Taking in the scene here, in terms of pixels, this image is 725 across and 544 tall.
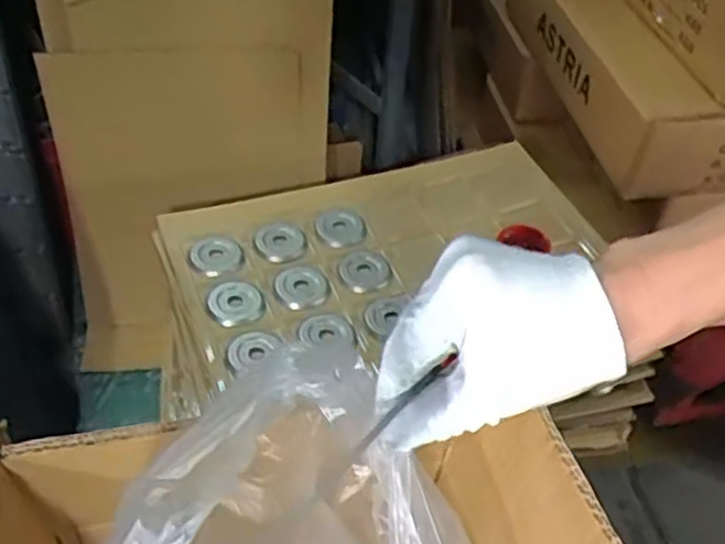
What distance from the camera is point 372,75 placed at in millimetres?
1838

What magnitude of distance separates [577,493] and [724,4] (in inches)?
44.06

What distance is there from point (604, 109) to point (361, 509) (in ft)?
3.948

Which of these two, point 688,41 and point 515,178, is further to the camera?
point 515,178

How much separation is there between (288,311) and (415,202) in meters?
0.334

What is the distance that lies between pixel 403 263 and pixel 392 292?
0.065 meters

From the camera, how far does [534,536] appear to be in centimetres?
40.5

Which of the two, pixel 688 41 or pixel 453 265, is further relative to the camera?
pixel 688 41

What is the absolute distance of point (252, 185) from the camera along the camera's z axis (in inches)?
80.20

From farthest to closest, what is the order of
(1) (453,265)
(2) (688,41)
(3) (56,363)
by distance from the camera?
(3) (56,363)
(2) (688,41)
(1) (453,265)

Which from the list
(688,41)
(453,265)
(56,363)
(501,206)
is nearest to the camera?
(453,265)

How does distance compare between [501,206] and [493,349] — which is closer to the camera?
[493,349]

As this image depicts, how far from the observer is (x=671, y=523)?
1477 millimetres

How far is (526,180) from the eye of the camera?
141.5 centimetres

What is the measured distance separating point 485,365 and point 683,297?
0.298ft

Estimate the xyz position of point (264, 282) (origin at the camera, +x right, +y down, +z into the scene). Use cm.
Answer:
(-15.5, 1.7, 121.6)

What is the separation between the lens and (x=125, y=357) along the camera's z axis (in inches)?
71.55

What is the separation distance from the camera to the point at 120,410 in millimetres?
1676

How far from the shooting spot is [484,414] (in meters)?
0.314

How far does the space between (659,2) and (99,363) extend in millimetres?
1427

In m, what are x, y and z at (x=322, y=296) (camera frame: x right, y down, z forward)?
(-0.063, 0.039, 1.201)

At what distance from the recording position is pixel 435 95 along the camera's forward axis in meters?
2.117

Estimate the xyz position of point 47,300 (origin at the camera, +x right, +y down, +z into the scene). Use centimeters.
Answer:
(-70.3, 6.3, 170.5)
